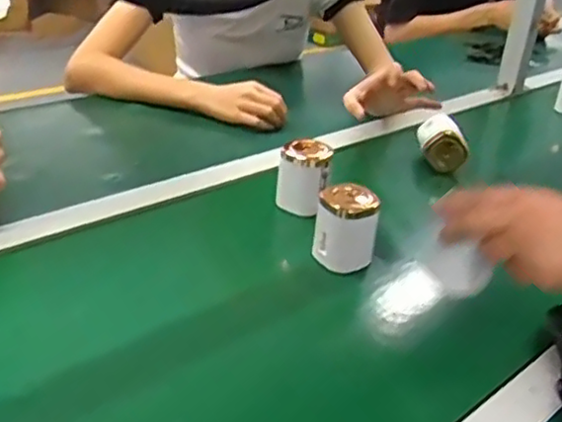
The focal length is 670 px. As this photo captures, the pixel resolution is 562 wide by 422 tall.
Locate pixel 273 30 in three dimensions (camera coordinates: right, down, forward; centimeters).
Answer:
(-1.4, -30.8, 113.3)

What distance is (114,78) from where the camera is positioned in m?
1.023

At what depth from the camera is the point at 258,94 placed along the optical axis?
36.94 inches

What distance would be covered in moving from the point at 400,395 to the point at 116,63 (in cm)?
64.5

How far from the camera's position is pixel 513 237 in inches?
20.01

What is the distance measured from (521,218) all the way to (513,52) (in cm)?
75.7

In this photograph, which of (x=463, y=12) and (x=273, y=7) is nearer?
(x=273, y=7)

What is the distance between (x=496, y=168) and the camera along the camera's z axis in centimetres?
119.8

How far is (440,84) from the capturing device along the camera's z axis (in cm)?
144.2

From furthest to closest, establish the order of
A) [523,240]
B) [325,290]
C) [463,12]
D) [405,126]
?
1. [463,12]
2. [405,126]
3. [325,290]
4. [523,240]

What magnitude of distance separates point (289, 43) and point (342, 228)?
61.4 cm

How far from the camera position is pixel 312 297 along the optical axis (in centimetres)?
68.4

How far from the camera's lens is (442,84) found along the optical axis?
4.719ft

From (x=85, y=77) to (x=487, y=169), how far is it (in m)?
0.708

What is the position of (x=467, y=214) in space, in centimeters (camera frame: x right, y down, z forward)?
(14.6, 0.3, 52.2)

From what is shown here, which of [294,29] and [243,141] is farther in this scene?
[294,29]

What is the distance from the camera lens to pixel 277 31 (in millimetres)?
1160

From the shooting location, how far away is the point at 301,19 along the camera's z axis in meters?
1.148

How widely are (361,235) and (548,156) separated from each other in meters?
0.594

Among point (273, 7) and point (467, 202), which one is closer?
point (467, 202)

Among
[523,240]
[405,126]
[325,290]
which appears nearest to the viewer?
[523,240]

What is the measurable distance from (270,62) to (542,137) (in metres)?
0.481

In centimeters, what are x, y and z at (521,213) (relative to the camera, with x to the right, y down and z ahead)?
(18.1, 0.2, 50.1)
